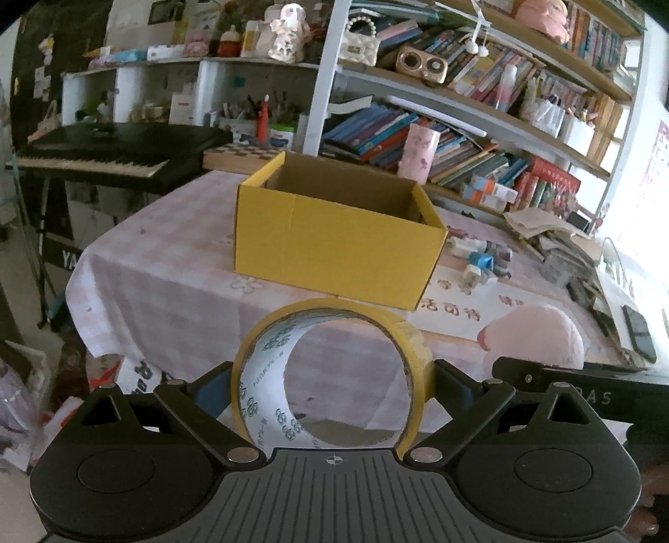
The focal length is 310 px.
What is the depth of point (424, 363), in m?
0.112
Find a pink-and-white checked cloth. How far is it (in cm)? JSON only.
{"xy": [157, 291], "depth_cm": 35.2}
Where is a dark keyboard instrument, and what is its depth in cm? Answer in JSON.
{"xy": [154, 157], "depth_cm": 66.0}
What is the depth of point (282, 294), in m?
0.365
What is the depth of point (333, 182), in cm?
50.3
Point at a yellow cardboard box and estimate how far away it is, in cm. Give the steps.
Position in the image: (324, 225)
Edge pixels: (236, 206), (440, 250)
Span in pixels = √((440 - 236)² + (250 - 206)²) = 209 px
Actual span ≈ 23.2 cm
Distance from the camera = focal length · actual span / span in pixels = 310 · 23.2 / 209 = 34.4 cm
